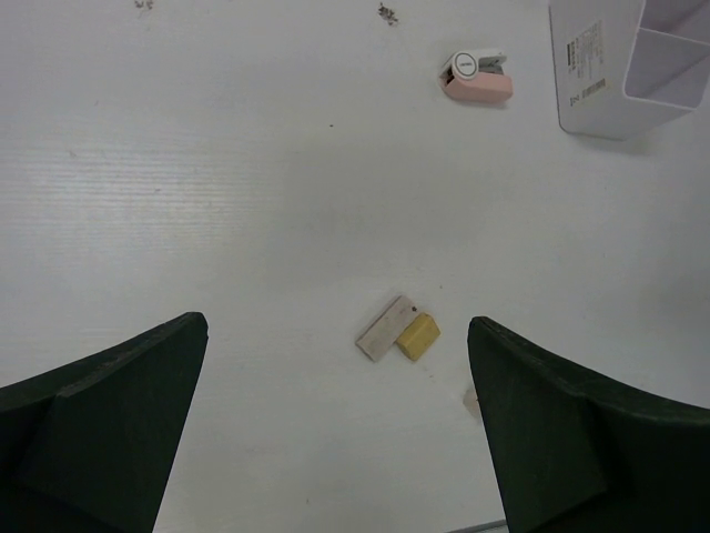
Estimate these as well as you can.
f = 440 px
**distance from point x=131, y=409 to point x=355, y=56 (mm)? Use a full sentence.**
The distance separating point x=131, y=409 and point x=355, y=56 is roughly 347 millimeters.

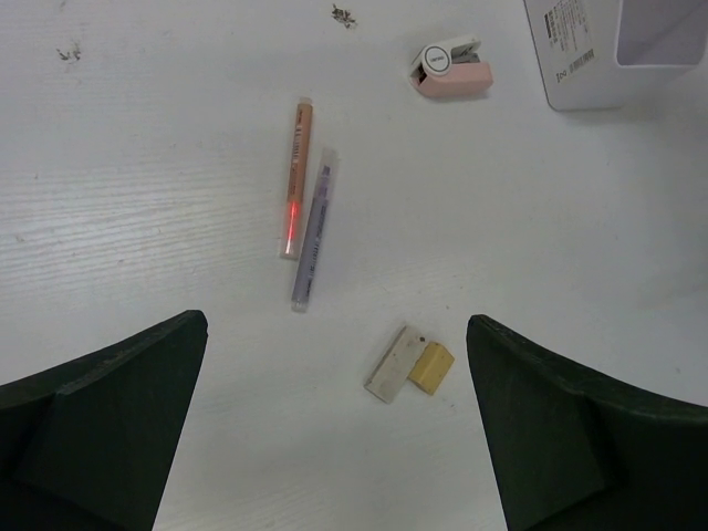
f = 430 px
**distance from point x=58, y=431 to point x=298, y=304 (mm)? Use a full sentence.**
The distance separating point x=58, y=431 and point x=298, y=304 is roughly 226 millimeters.

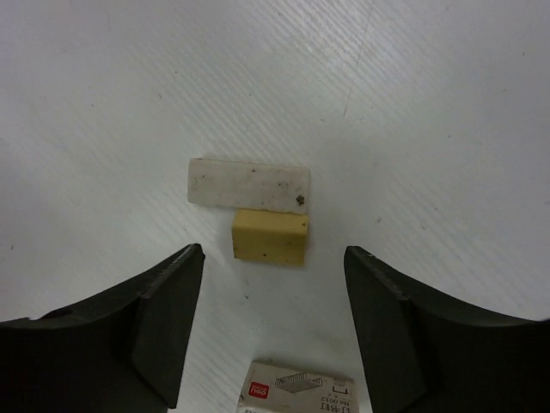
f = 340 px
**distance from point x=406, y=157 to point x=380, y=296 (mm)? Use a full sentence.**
The distance separating point x=406, y=157 and point x=380, y=296 is roughly 73 millimeters.

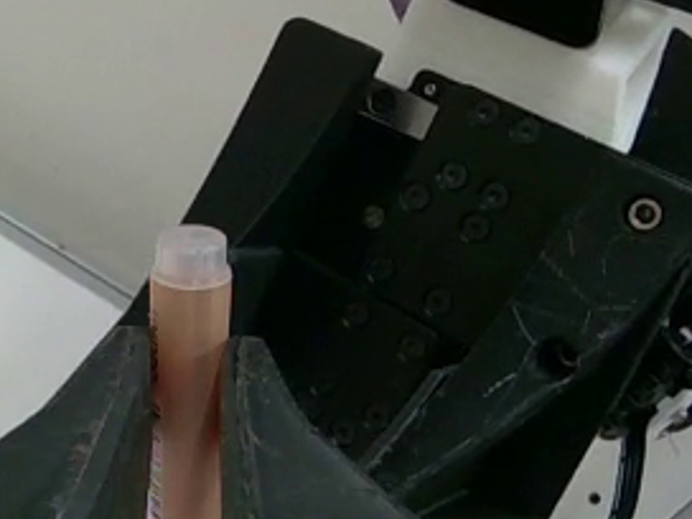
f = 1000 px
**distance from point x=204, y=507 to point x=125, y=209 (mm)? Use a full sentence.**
The distance separating point x=204, y=507 and point x=125, y=209 is roughly 741 millimeters.

